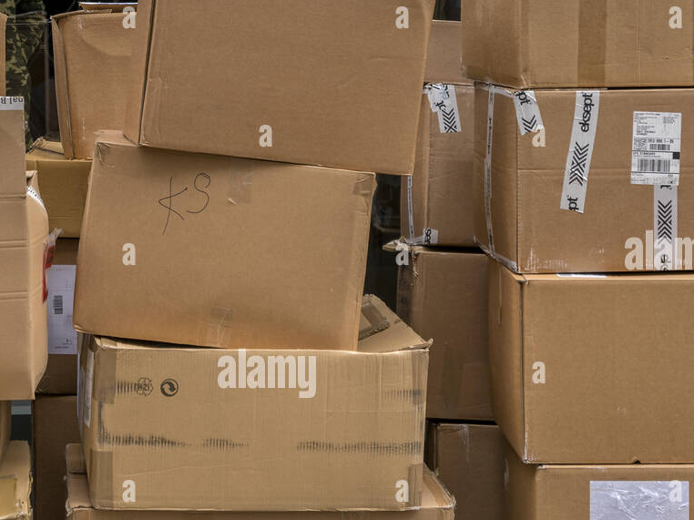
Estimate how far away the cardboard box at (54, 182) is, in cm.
381.6
